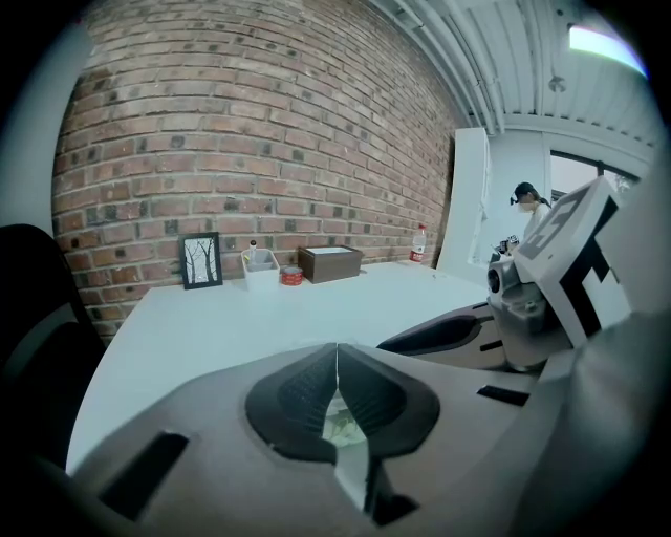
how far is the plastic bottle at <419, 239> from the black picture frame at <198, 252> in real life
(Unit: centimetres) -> 89.9 cm
